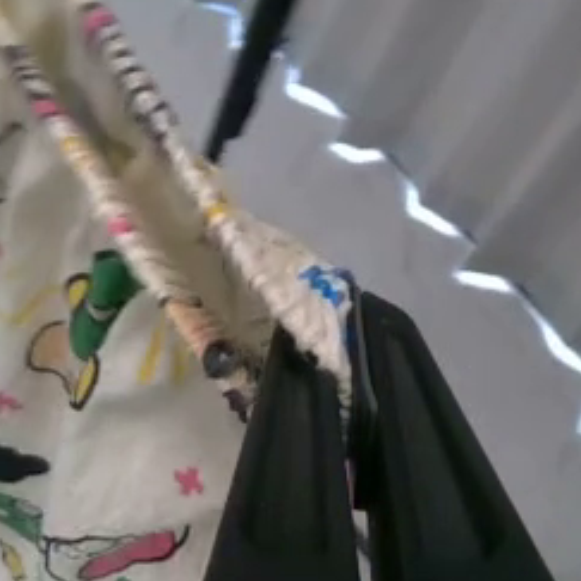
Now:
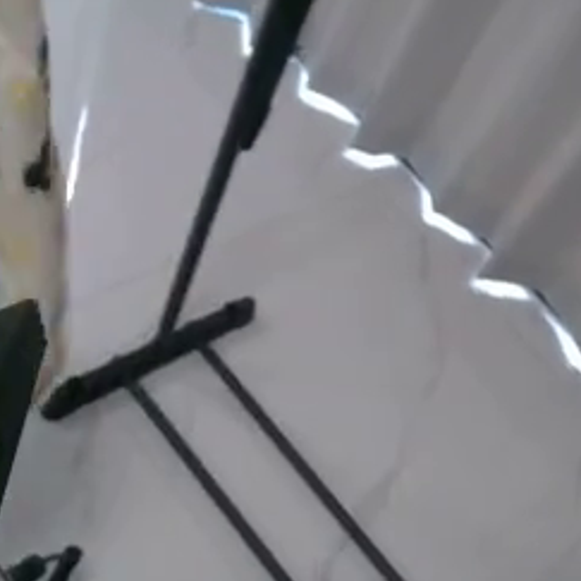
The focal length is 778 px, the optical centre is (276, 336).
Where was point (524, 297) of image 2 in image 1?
[506, 289]
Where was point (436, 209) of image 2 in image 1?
[421, 203]
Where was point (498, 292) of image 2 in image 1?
[480, 284]
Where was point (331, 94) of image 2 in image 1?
[318, 89]
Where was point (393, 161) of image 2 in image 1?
[379, 156]
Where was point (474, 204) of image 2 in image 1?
[458, 199]
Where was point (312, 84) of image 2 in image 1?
[300, 81]
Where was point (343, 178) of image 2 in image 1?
[329, 170]
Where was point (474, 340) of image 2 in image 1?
[458, 331]
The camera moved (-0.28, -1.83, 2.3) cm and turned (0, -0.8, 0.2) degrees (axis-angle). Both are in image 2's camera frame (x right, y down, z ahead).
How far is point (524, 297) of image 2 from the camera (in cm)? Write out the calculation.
Same point in image 1: (506, 289)
Lens distortion: small
With the camera's turn undone = (506, 289) rotated by (0, 0.8, -0.2) degrees = (518, 288)
Shift in y = 288 - 297 = -9 px, too small to triangulate
Estimated depth ≈ 160.8 cm
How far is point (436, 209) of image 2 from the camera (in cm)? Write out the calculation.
Same point in image 1: (421, 203)
Lens distortion: small
With the camera's turn undone = (421, 203) rotated by (0, 0.8, -0.2) degrees = (432, 202)
Shift in y = 202 - 209 = -7 px, too small to triangulate
Estimated depth ≈ 168.2 cm
